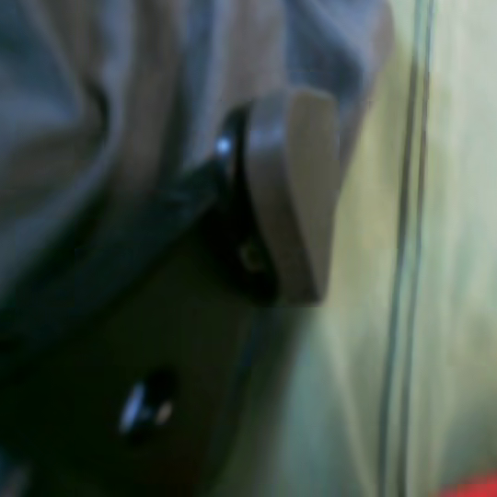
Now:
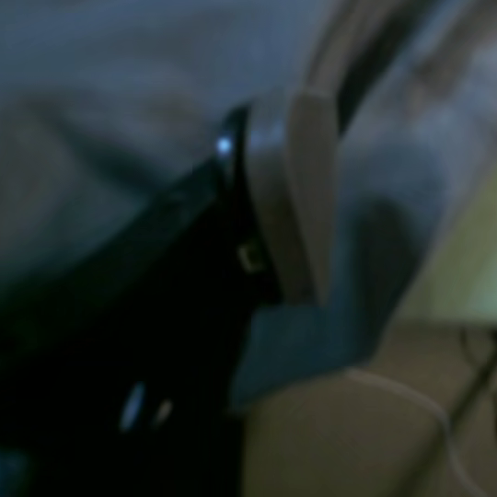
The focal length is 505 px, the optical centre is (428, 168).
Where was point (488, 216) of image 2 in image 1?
out of view
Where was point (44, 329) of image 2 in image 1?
on the gripper
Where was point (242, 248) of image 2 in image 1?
on the gripper
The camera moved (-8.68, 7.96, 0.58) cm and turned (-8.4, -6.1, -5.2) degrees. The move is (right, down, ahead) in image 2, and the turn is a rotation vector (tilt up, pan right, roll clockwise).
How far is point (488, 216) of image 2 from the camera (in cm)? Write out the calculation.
Same point in image 1: out of view, so can't triangulate
Depth by eye ≈ 16.7 cm
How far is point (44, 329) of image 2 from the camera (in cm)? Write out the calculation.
Same point in image 1: it moves with the camera, so can't triangulate
Depth by eye ≈ 5.6 cm
